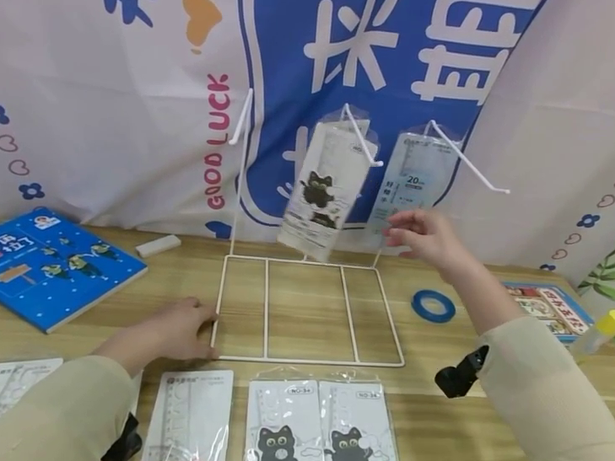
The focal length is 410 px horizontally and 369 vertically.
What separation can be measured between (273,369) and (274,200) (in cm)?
29.7

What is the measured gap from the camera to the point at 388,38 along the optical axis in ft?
1.654

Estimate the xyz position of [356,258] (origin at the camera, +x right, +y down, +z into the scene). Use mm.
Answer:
(87, 56, 705)

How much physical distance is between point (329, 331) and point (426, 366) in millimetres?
141

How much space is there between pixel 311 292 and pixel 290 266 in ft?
0.212

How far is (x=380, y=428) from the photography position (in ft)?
1.432

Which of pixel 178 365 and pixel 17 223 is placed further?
pixel 17 223

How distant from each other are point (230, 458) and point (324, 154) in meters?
0.386

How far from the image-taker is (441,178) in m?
0.559

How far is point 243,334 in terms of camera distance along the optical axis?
1.723ft

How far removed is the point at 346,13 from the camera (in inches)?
17.96

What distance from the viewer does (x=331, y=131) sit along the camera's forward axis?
48.4 centimetres

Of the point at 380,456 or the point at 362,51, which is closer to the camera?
the point at 380,456

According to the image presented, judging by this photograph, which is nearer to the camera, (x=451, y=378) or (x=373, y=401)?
(x=451, y=378)

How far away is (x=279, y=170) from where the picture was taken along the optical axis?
623 mm

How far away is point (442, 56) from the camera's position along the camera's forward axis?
490 millimetres

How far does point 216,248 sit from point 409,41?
41.7 cm

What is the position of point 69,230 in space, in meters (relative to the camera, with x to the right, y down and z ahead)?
(-0.357, 0.001, 0.617)

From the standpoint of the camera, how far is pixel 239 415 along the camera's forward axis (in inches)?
17.06

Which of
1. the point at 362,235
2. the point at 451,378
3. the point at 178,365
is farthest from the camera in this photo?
the point at 362,235

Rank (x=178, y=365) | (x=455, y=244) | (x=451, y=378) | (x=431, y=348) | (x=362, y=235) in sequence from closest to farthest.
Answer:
(x=451, y=378), (x=455, y=244), (x=178, y=365), (x=431, y=348), (x=362, y=235)

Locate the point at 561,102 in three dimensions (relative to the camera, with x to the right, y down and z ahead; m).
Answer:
(0.339, -0.189, 0.550)

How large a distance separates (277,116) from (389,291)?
33.8 centimetres
